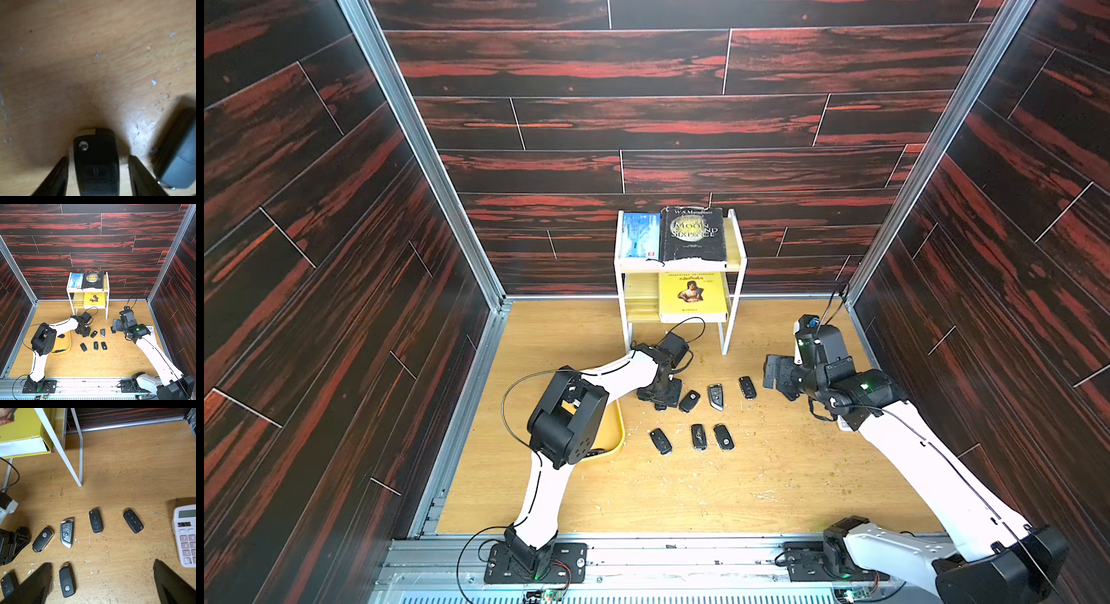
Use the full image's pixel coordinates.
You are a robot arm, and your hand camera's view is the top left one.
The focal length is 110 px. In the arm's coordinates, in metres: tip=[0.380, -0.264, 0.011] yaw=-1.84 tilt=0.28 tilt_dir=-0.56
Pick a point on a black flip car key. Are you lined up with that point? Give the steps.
Black flip car key: pixel (96, 162)
Where the gripper would land: (96, 161)
Gap right in the image ≈ -0.002 m
Gap up in the image ≈ 0.014 m
Image right, in the arm's axes = (cos(yaw), sin(yaw)) = (cos(-1.84), sin(-1.84)) = (-0.266, -0.964)
Image up, in the arm's axes = (-sin(yaw), cos(yaw)) = (0.964, -0.266)
Move = gap right × image right + gap up × image up = -0.002 × (-0.266, -0.964) + 0.014 × (0.964, -0.266) = (0.014, -0.002) m
Target = tip + move = (0.380, -0.264) + (0.014, -0.002) = (0.394, -0.266) m
Length of the move = √(0.014² + (-0.002)²) = 0.014 m
Lined up (within 0.02 m)? 0.014 < 0.02, so yes
